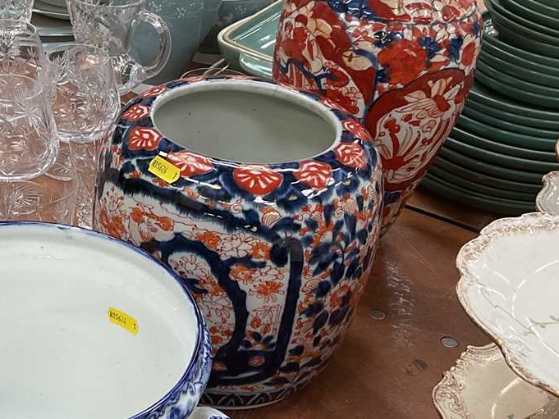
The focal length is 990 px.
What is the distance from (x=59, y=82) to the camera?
3.47 ft

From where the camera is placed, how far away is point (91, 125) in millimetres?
1047

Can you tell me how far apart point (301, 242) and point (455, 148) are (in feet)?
1.65

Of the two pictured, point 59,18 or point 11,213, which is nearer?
point 11,213

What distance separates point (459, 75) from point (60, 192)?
45cm

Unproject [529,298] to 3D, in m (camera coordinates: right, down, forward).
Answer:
(0.18, 0.06, 0.74)

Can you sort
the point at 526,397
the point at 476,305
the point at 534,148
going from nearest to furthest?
the point at 476,305 < the point at 526,397 < the point at 534,148

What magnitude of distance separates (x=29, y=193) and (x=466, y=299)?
1.86ft

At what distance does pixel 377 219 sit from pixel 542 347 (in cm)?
20

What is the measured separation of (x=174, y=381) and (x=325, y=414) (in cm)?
27

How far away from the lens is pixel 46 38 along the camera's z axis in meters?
1.32

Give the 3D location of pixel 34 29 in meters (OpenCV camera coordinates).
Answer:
(-0.33, -0.24, 1.30)

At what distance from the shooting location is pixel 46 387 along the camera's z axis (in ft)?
2.39

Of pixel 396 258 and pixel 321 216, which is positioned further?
pixel 396 258

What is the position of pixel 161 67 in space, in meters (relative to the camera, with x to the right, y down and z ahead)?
(-0.14, -0.17, 1.21)

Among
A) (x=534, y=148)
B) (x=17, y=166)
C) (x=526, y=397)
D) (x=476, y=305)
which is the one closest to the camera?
(x=476, y=305)

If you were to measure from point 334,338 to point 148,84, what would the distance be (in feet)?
1.68

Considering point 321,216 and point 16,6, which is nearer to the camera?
point 321,216

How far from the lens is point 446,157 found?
1227 mm

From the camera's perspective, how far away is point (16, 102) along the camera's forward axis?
0.98 metres

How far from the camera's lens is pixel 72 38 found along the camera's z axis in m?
1.32

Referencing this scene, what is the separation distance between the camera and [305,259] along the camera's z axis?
775mm

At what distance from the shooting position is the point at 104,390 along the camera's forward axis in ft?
2.35
